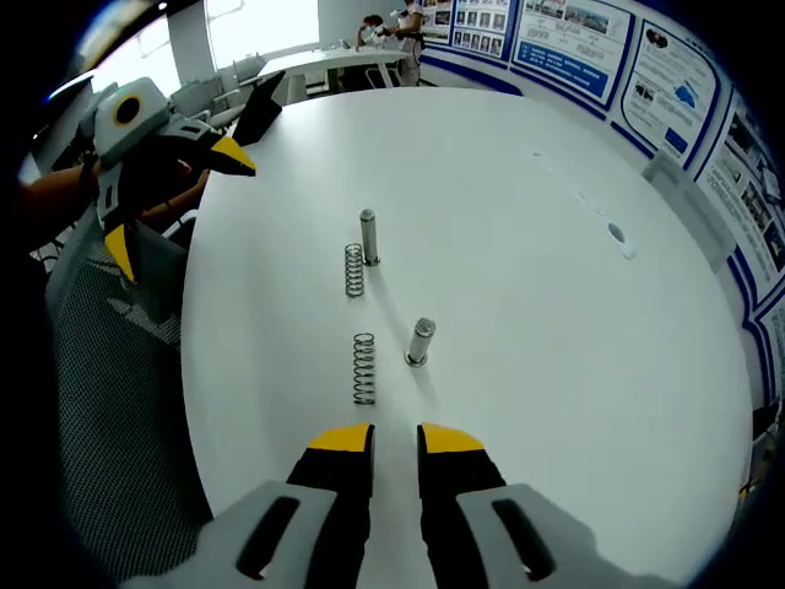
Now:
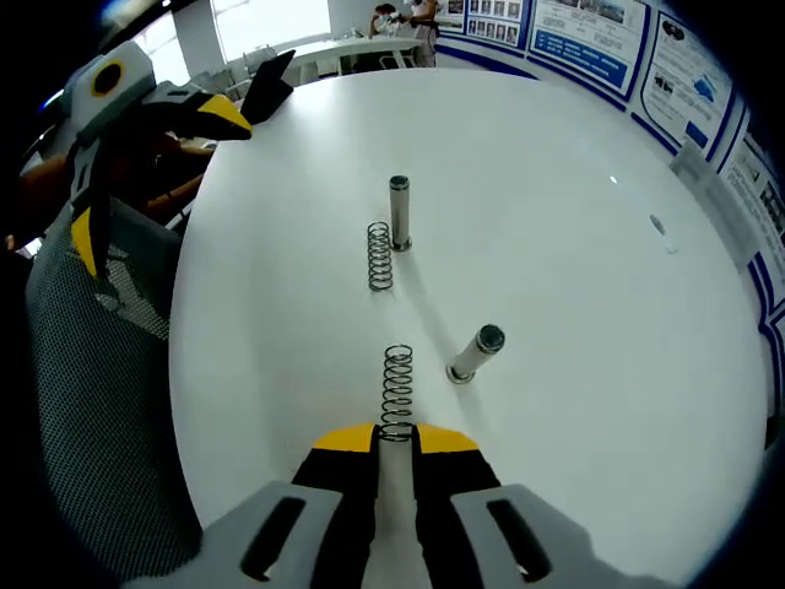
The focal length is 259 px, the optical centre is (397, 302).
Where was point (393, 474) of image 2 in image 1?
hidden
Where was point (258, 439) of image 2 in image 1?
[258, 416]
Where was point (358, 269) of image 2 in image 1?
[338, 279]
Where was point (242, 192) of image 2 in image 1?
[239, 210]
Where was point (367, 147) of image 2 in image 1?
[347, 172]
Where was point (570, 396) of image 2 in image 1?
[513, 382]
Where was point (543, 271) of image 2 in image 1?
[492, 280]
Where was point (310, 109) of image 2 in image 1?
[298, 130]
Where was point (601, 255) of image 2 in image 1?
[551, 264]
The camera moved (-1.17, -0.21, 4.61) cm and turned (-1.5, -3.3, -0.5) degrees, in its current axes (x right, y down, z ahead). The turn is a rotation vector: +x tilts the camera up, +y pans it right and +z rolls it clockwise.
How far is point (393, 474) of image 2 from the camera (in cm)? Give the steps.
Match in image 1: hidden, so can't triangulate
Depth ≈ 11.9 cm
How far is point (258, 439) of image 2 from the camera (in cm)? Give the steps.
Match in image 1: (258, 416)
Lens distortion: too large to triangulate
Depth ≈ 12.5 cm
